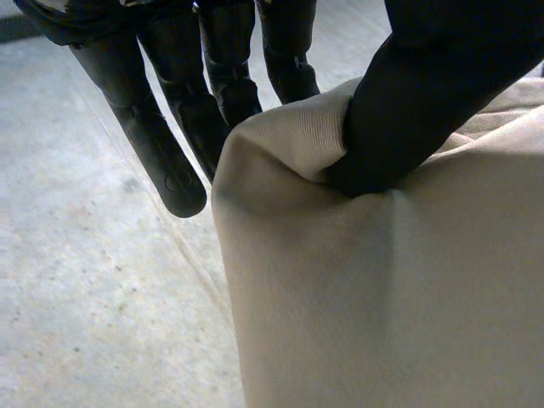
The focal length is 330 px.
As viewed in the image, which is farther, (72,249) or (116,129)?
(116,129)

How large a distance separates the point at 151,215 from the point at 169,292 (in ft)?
0.65

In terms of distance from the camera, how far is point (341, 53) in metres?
1.16

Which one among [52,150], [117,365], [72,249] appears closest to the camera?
[117,365]

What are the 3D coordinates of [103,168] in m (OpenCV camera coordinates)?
(-0.435, -0.098, 0.851)

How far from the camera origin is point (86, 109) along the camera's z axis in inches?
37.56

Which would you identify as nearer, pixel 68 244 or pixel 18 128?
pixel 68 244

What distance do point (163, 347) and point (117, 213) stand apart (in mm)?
331

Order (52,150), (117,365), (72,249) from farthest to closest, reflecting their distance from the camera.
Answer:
(52,150), (72,249), (117,365)

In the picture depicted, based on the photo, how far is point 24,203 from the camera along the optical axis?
775mm

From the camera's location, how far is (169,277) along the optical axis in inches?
28.33

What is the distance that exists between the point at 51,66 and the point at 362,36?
1.06 metres

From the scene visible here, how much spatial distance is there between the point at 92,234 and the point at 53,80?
22.39 inches

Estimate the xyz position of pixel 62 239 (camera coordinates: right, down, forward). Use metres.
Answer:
(-0.470, 0.072, 0.739)

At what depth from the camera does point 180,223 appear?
31.22 inches

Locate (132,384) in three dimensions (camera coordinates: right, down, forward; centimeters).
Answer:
(-25.8, 32.6, 60.6)

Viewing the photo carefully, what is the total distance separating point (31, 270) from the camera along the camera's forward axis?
69.6 cm

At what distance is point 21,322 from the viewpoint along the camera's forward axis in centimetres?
64.1

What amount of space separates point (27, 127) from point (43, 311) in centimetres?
52.8

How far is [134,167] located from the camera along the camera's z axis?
861mm

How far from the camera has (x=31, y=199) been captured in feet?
2.57

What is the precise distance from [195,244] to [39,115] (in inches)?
23.78

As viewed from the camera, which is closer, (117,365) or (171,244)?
(117,365)
